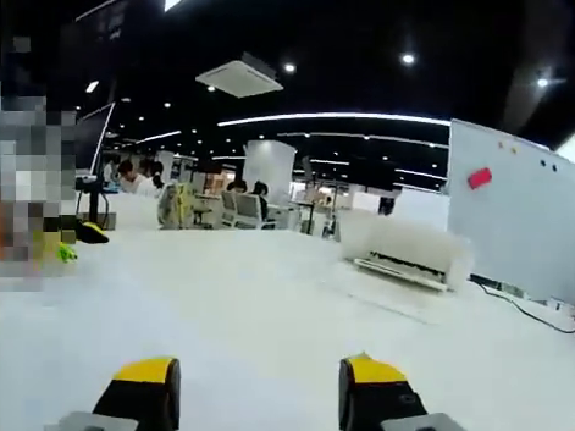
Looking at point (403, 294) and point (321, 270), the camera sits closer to point (403, 294).
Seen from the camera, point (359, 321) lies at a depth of 0.327 m.
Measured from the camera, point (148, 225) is 2.008 m away.
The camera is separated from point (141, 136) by 4.414 m.
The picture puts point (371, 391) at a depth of 0.074 m.
